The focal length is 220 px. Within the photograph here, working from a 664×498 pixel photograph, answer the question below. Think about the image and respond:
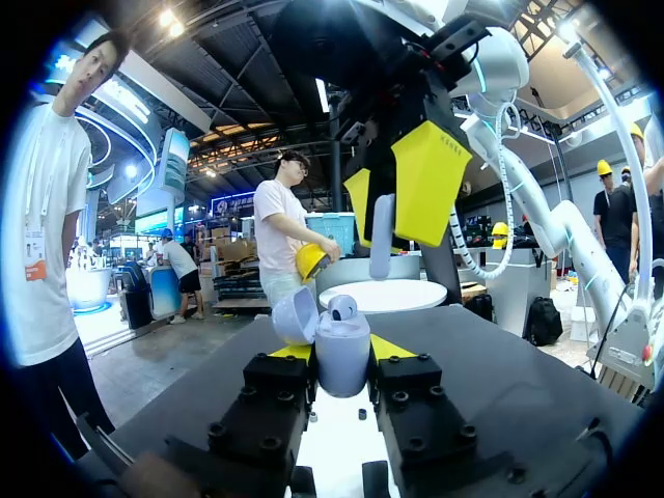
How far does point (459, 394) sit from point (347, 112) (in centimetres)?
34.6

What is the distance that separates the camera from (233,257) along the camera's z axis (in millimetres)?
3143

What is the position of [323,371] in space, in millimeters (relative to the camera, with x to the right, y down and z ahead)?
(-8, 50, 83)

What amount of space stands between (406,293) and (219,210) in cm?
628.9

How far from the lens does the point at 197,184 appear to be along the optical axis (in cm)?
552.9

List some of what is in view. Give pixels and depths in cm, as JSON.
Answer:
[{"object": "lavender earbud case", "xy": [342, 361], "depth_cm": 7.9}]

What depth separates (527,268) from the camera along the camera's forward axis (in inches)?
54.39

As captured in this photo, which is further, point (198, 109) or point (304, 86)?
point (304, 86)

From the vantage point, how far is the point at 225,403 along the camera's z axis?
225mm

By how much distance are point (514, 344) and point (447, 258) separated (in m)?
0.813

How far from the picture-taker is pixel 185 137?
2.605 metres

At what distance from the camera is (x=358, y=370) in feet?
0.266

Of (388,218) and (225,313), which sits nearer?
(388,218)

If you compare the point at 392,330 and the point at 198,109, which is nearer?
the point at 392,330

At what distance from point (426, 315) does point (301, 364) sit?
609mm

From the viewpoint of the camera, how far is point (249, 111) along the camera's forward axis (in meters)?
3.998

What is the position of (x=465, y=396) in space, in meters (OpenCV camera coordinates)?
(0.169, 0.196, 0.217)

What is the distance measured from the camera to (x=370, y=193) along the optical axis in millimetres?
99
